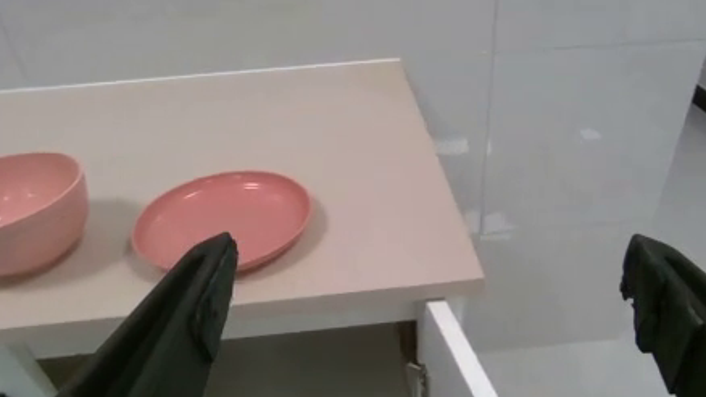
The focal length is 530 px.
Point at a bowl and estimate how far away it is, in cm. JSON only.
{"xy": [0, 207], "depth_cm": 50.5}
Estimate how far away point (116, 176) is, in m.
0.599
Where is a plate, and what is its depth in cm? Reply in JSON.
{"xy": [250, 204], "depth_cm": 53.5}
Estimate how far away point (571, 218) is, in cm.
117.5
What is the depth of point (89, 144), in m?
0.672
